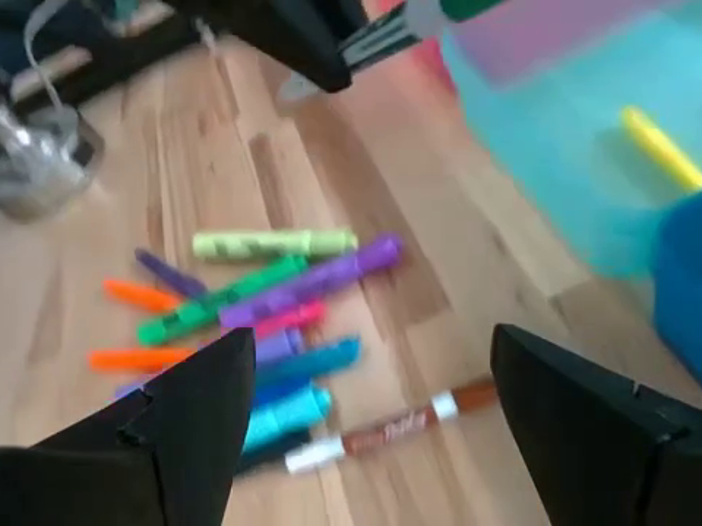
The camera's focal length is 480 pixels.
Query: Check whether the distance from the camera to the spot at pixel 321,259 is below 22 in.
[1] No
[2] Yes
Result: [2]
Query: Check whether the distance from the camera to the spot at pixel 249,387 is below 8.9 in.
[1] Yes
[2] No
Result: [1]
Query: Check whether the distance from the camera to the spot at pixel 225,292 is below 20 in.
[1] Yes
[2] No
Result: [1]
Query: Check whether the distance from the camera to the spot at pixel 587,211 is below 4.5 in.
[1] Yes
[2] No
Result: [2]
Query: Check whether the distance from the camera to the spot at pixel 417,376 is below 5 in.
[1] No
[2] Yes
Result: [1]
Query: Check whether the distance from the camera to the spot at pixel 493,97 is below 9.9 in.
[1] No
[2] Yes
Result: [1]
